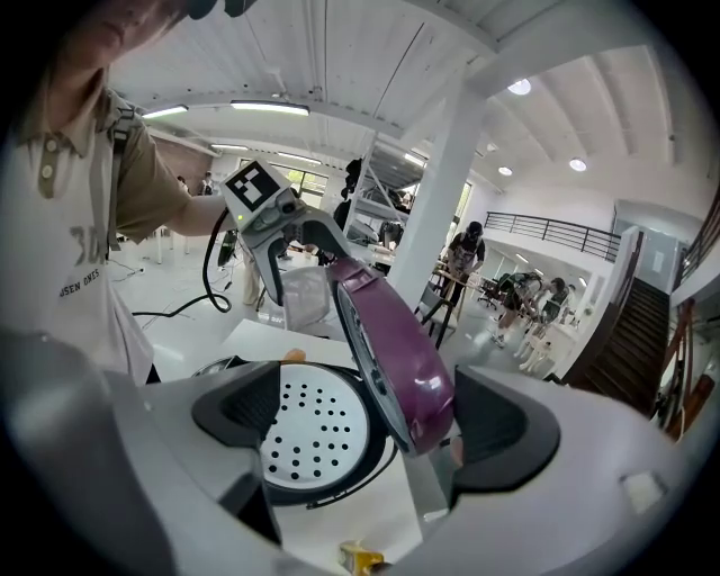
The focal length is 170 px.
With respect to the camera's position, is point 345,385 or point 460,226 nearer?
point 345,385

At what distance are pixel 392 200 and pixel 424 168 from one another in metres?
0.421

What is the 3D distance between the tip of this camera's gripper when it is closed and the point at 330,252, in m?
0.202

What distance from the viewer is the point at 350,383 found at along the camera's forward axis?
32.2cm

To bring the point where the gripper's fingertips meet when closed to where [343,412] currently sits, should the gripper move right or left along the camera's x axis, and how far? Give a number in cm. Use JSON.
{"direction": "left", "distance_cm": 3.9}

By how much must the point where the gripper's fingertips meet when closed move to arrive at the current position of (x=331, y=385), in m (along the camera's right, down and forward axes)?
(-0.068, 0.166, 0.222)

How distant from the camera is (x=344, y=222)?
1284 millimetres

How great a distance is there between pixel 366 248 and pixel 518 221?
632.0cm

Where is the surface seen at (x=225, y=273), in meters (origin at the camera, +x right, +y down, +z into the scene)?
(-2.223, -0.155, 2.224)

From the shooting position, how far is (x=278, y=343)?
58.4 cm

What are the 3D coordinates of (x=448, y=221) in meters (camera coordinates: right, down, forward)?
(0.581, -0.443, 1.085)

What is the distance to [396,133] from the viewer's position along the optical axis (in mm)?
2027

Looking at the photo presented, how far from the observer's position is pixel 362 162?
50.67 inches

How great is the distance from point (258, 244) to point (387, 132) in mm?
2889

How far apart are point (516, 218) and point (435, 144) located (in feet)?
20.303

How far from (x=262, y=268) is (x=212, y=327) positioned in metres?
1.830

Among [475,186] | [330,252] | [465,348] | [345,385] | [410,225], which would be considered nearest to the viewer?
[330,252]

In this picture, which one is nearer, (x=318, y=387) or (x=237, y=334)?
(x=318, y=387)

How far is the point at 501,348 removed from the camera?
222.8 cm

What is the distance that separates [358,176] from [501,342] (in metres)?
3.170

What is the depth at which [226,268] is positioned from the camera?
2382mm

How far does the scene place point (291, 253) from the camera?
211.6 centimetres

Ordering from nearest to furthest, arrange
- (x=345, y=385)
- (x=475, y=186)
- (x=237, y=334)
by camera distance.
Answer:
(x=345, y=385), (x=237, y=334), (x=475, y=186)

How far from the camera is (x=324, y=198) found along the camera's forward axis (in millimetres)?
5269

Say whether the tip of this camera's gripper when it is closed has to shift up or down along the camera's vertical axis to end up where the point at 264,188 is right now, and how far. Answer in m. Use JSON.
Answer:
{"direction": "up", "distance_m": 0.173}

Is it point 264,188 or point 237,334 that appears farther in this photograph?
point 237,334

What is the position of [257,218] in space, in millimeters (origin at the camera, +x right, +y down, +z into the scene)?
(-144, -86, 192)
